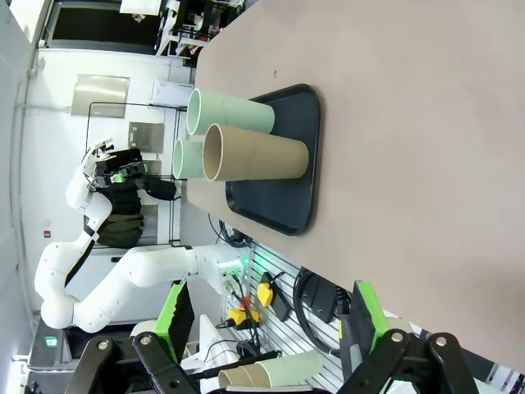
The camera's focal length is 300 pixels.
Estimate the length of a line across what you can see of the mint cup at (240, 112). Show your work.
True size ~ 17.0 cm
Opposite edges: (187, 112), (273, 112)
Size in pixels = 273 - 187 = 86 px
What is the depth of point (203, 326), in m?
1.253
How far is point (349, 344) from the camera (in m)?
0.534
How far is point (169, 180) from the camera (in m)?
4.168
